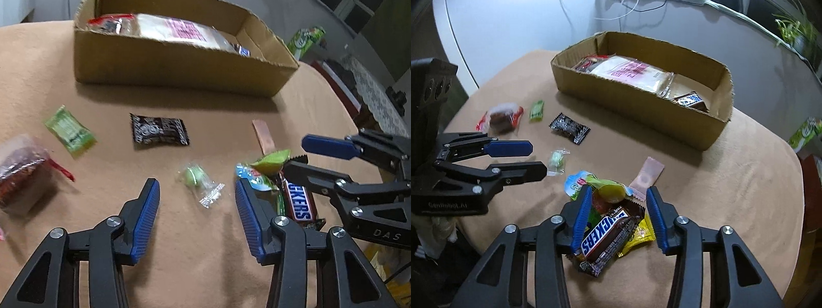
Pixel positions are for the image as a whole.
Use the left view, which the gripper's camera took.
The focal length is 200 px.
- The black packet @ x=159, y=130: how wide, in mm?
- About 23 millimeters across.
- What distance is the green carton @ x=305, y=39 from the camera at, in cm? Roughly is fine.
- Depth: 76 centimeters.
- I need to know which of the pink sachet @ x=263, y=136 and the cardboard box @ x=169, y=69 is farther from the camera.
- It's the pink sachet.
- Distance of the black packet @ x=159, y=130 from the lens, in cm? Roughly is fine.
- Around 16 centimeters.
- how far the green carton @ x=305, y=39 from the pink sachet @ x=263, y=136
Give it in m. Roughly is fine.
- My estimate is 0.82 meters.
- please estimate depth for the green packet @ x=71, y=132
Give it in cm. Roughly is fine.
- Close to 13 centimeters.
